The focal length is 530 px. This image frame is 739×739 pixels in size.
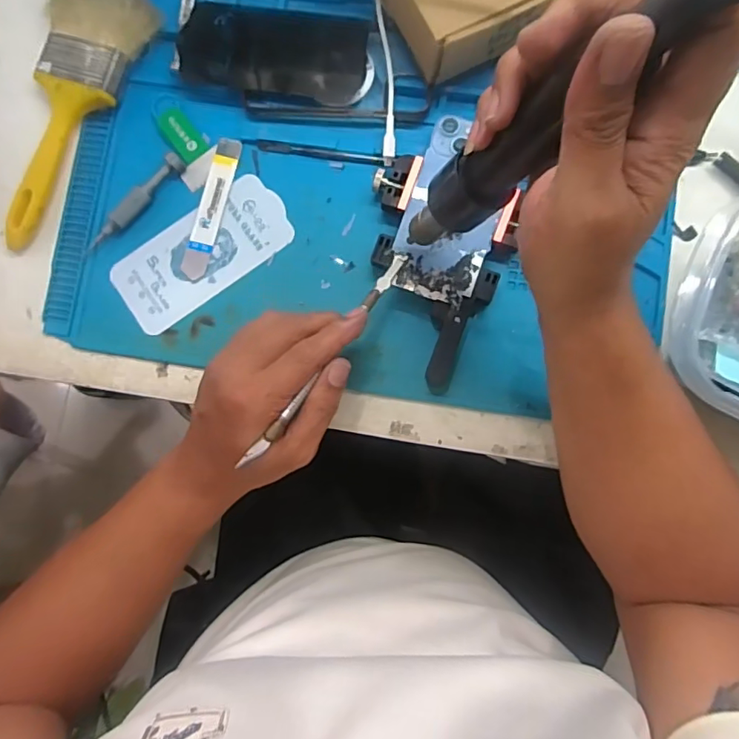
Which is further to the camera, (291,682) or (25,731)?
(25,731)

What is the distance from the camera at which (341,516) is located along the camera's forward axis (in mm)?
556

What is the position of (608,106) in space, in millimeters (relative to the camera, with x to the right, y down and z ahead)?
(88, -97, 195)

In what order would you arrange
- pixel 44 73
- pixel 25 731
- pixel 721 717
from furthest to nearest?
pixel 44 73
pixel 25 731
pixel 721 717

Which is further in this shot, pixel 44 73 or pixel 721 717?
pixel 44 73

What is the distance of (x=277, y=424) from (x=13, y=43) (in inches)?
16.29

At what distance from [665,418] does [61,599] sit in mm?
403

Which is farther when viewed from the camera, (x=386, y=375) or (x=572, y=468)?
(x=386, y=375)

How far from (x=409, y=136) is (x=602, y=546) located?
1.086 ft

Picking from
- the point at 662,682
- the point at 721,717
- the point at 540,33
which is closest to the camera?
the point at 540,33

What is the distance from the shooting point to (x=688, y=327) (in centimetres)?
33.4

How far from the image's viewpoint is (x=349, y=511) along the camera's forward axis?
55.8 centimetres

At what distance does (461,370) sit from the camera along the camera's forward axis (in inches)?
16.14

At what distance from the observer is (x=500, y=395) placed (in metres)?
0.406

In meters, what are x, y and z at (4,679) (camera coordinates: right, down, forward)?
(-0.236, 0.201, 0.344)

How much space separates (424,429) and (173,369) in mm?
205

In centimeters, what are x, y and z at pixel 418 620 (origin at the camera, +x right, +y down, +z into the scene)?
(3.2, 16.5, 35.0)

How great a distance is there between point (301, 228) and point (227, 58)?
0.485 ft

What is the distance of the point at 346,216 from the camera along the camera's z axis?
1.398 feet

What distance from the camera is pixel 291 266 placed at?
1.396 ft

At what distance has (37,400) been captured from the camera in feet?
3.885

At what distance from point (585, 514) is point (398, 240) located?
23.5 centimetres

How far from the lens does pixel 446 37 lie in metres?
0.365
